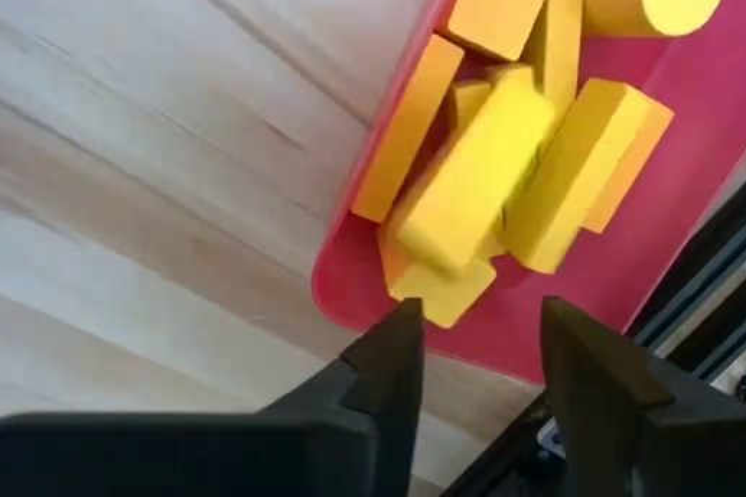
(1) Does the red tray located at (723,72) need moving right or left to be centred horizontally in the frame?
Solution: left
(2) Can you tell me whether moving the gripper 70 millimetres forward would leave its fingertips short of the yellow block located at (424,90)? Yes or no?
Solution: yes
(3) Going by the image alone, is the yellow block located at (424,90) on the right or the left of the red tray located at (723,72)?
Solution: left
